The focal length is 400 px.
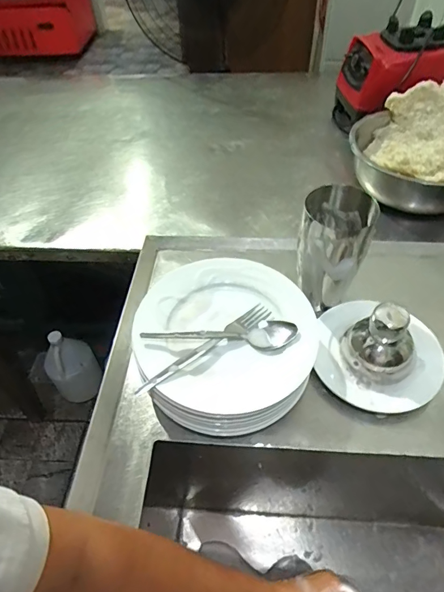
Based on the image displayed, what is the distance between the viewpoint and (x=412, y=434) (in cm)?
44.4

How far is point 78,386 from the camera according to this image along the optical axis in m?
1.366

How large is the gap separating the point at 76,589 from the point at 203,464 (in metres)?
0.391

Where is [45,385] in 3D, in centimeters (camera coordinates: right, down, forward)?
(-66.3, 33.5, 151.5)

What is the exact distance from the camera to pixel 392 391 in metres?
0.464

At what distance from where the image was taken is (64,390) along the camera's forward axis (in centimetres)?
137.4

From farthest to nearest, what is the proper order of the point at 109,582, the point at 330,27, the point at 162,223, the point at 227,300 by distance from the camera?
the point at 330,27 > the point at 162,223 > the point at 227,300 > the point at 109,582

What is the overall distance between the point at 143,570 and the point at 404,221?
2.407ft

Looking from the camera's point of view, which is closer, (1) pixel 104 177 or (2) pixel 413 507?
(2) pixel 413 507

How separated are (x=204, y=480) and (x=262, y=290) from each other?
1.182ft

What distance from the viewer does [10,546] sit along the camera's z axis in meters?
0.236

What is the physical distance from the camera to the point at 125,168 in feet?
3.032

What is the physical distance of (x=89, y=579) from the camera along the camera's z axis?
0.909ft

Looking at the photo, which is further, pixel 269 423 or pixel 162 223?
pixel 162 223

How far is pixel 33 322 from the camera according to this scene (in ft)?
5.261

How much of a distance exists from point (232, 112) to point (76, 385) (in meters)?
0.996

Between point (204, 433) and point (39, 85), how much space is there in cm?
146.5

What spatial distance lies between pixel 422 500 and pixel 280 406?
40.4 cm

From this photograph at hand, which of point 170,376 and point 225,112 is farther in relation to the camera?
point 225,112

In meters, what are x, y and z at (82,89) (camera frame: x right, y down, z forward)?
(-0.421, -0.627, 1.221)

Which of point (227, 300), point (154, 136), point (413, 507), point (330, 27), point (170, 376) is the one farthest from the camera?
point (330, 27)

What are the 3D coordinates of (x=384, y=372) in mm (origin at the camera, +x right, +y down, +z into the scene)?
(184, 87, 456)

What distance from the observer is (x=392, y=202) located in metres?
0.794
